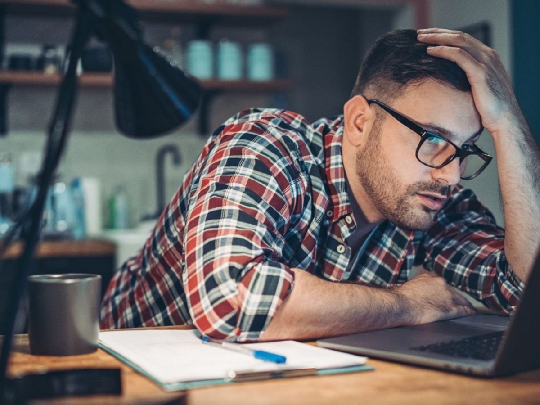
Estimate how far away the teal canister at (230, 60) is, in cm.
369.7
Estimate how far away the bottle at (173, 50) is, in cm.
381.6
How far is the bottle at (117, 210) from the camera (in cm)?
363.9
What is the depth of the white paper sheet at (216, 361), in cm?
89.8
